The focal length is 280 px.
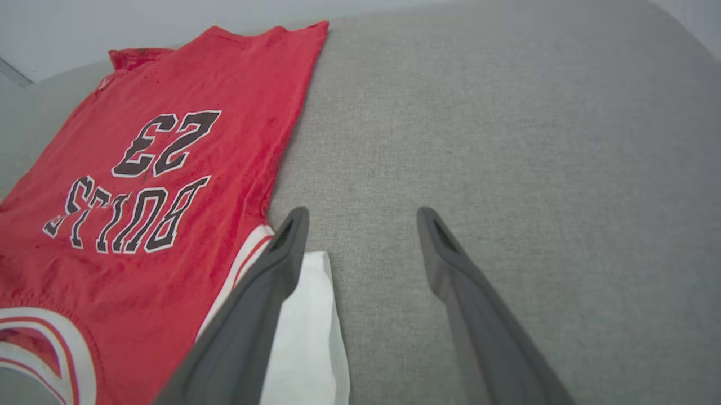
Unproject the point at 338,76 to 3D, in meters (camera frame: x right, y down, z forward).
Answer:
(-0.021, -0.126, 0.282)

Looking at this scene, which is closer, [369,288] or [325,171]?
[369,288]

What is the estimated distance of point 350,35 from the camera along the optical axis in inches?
12.83

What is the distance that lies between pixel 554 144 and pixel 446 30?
0.182 metres

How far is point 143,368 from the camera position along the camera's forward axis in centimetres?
17.5

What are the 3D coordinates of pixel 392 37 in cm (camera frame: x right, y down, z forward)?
(3.8, -18.2, 30.7)

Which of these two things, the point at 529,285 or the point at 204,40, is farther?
the point at 204,40

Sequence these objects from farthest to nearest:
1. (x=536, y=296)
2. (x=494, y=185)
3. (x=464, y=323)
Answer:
(x=494, y=185), (x=536, y=296), (x=464, y=323)

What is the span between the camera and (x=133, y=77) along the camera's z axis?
35.7 centimetres

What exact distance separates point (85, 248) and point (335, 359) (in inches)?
9.40

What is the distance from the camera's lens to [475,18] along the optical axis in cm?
30.6

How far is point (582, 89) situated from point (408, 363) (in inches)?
10.15

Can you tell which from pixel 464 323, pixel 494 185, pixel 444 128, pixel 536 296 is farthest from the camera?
pixel 444 128

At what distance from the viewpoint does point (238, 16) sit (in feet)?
1.778

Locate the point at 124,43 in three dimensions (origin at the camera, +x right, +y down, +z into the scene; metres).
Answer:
(-0.544, -0.362, 0.608)

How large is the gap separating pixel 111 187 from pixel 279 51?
228 millimetres

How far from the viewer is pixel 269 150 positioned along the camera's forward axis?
9.29 inches

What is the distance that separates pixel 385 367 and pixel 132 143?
32.6 centimetres

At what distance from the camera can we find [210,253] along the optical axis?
0.204 meters

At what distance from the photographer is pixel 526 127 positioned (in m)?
0.214

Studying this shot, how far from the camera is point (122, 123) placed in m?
0.307

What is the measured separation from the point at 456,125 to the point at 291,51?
0.701ft

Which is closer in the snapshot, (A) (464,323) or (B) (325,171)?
(A) (464,323)
